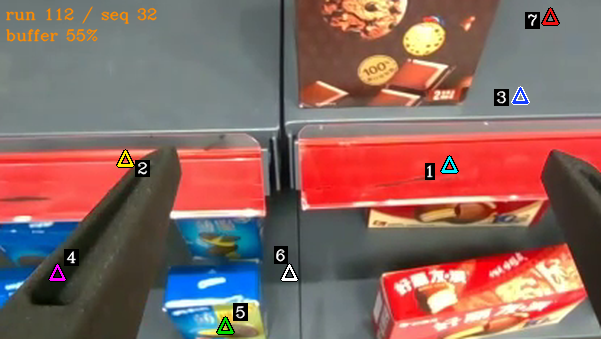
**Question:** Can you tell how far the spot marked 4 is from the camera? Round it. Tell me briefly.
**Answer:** Around 8 centimetres.

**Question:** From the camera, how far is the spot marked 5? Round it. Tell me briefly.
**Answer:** Estimated at 52 centimetres.

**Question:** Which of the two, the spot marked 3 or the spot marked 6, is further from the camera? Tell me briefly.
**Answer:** The spot marked 6.

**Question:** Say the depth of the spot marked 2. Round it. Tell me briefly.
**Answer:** That's 25 centimetres.

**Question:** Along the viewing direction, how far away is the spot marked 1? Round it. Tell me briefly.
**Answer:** Roughly 25 centimetres.

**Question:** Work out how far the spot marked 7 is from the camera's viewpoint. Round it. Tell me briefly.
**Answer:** The camera is 30 centimetres from the spot marked 7.

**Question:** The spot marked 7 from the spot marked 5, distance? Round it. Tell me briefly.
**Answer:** approx 43 centimetres

